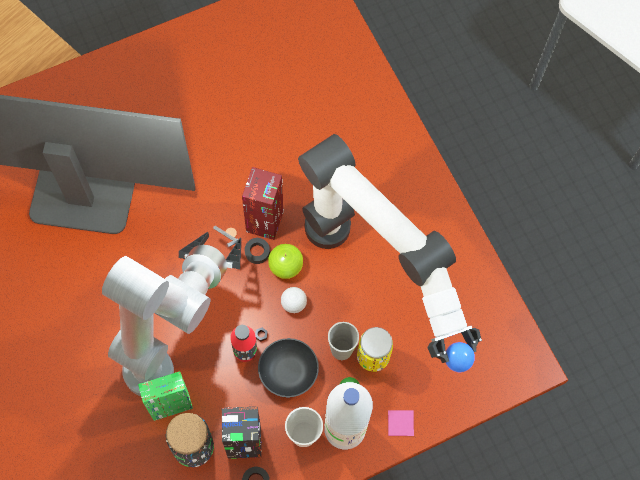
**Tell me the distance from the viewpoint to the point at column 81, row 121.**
2.18 metres.

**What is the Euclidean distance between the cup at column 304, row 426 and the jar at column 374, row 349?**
0.23 metres.

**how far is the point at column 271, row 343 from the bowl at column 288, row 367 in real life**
0.06 metres.

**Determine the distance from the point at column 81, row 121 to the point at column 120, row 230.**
0.40 metres.

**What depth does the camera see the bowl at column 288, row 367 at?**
2.42 metres.

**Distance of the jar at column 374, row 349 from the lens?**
2.32 metres.

